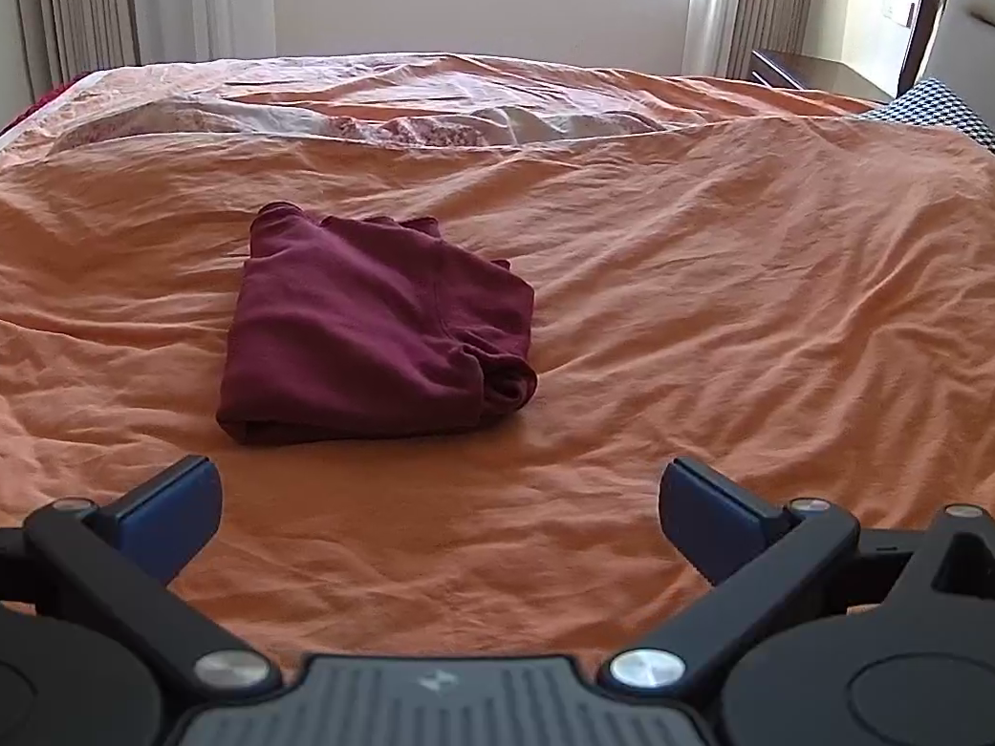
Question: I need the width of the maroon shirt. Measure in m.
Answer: 0.241 m

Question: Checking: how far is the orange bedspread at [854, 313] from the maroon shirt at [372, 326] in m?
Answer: 0.455 m

